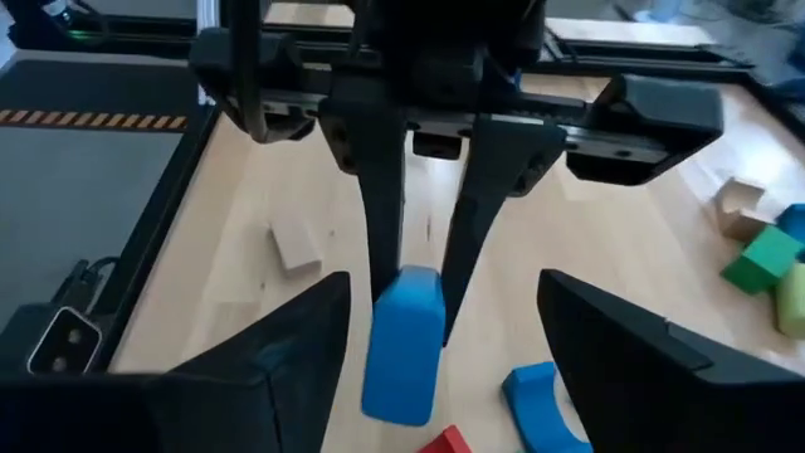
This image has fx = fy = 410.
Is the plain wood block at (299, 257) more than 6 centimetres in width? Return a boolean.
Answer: False
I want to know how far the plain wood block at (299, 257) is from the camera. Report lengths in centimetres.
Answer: Around 33.3 centimetres.
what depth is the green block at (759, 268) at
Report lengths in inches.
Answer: Around 13.3 inches.
